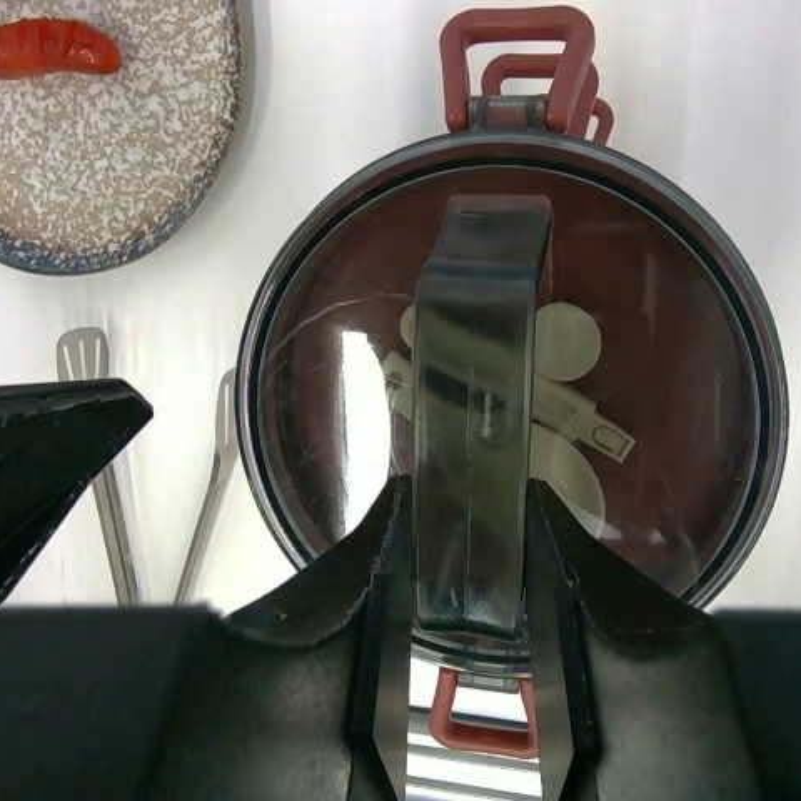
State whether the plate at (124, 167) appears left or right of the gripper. Left.
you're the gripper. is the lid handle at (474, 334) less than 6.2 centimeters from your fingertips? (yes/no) Yes
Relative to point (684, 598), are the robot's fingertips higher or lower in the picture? In the picture, the robot's fingertips appear higher than point (684, 598).
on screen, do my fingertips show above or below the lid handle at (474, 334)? The fingertips appear below the lid handle at (474, 334) in the photo.
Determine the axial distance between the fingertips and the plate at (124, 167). Looks like 306 millimeters.
